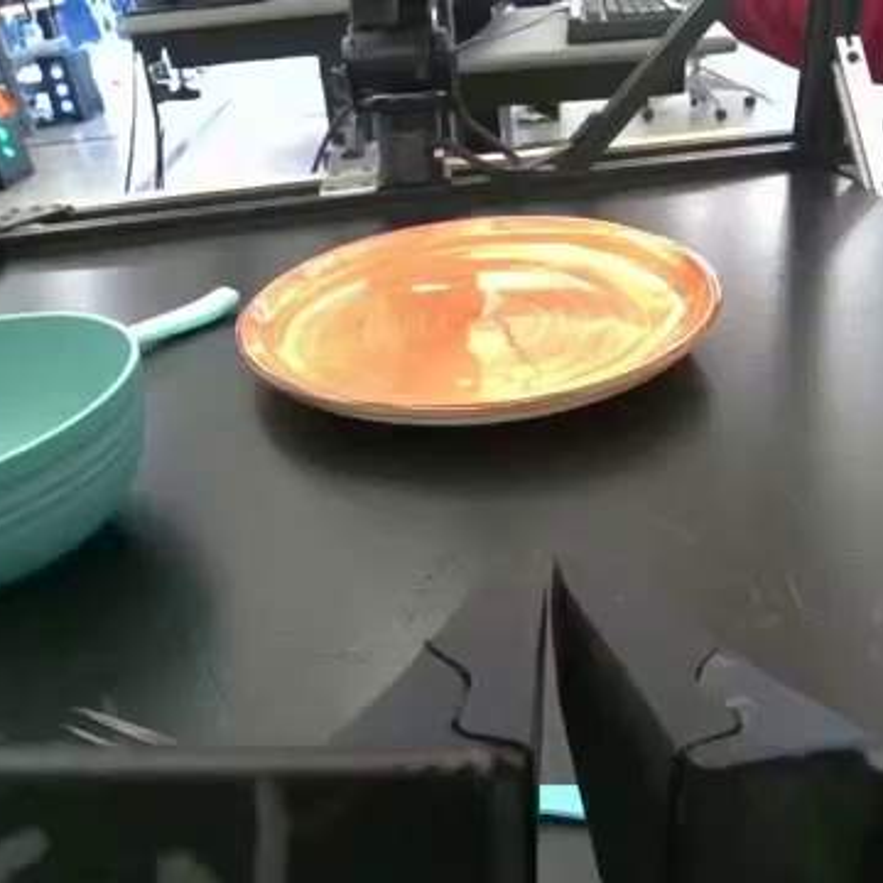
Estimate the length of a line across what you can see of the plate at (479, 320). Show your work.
Physical size: about 25.5 cm
Opposite edges: (238, 338), (720, 303)
Size in the image = sqrt((720 - 238)^2 + (338 - 303)^2) = 483 px
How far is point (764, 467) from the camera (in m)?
0.347
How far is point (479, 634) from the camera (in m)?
0.077
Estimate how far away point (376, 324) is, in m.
0.478
